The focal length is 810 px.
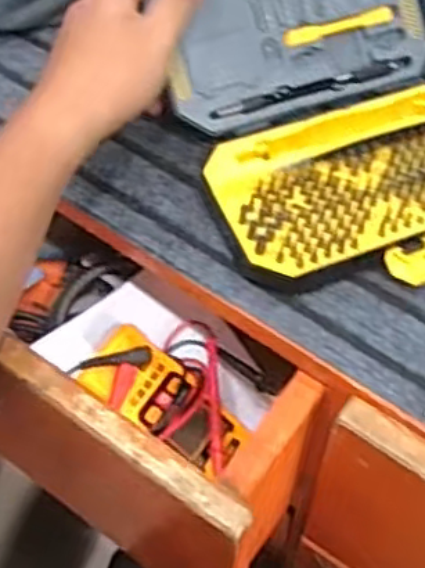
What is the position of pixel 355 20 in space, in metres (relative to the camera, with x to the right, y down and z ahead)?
(0.094, -0.174, 0.517)

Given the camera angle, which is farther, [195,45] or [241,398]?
[241,398]

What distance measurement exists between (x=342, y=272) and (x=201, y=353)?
0.15m

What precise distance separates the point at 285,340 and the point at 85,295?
0.680 feet

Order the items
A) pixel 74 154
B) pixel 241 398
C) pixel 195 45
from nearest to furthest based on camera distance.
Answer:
pixel 74 154, pixel 195 45, pixel 241 398

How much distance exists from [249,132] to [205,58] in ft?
0.17

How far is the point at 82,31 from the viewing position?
439 millimetres

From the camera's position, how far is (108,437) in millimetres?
410

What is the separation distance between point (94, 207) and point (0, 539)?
77.8 cm

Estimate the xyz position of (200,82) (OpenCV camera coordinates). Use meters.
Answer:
(-0.007, -0.123, 0.486)

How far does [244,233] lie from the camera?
45.1 centimetres

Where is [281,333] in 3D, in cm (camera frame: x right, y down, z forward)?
(3.8, 2.6, 44.6)

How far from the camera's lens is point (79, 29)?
0.44 meters

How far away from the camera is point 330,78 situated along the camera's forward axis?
0.51 metres

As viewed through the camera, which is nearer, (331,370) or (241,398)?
(331,370)

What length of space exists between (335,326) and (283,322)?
0.03 metres

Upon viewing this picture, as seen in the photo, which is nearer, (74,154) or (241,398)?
(74,154)

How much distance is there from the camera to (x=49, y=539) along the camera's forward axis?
1.14 meters

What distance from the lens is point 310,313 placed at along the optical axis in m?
0.45

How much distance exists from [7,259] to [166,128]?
0.571 feet

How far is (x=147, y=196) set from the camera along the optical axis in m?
0.49

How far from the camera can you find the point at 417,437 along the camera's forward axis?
417mm

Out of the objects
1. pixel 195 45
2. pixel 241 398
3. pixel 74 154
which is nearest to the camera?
pixel 74 154
